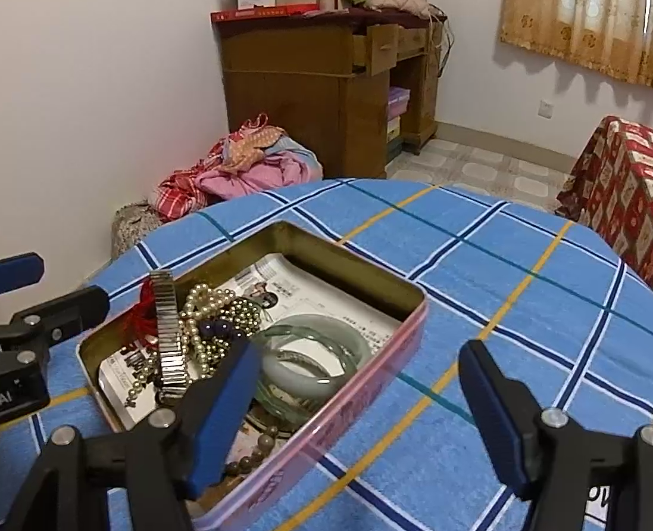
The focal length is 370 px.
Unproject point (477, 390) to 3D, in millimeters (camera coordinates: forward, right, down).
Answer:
(93, 42, 36)

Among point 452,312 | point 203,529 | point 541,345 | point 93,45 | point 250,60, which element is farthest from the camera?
point 250,60

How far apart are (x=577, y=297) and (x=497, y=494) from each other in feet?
0.607

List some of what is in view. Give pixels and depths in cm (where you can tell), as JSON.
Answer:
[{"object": "pink metal tin", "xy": [341, 417], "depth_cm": 18.4}, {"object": "pearl necklace", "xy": [213, 313]}, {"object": "blue checked table", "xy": [543, 310], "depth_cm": 25.5}, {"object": "metal watch band", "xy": [168, 339]}]

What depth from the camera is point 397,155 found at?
1.917 m

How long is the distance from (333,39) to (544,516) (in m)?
1.193

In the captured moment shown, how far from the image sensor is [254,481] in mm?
141

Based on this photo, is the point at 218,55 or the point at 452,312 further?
the point at 218,55

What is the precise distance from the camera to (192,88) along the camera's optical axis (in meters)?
1.168

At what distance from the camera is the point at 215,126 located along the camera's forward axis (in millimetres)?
1340

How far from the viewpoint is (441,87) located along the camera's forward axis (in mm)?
1924

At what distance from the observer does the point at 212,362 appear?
230 mm

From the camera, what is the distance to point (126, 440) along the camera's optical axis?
0.068 meters

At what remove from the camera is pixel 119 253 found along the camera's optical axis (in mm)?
1054

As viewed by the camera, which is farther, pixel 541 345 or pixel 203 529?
pixel 541 345

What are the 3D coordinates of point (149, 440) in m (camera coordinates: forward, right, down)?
(0.068, -0.040, 0.039)

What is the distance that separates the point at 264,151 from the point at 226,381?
46.97 inches

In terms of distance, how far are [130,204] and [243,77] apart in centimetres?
62.3
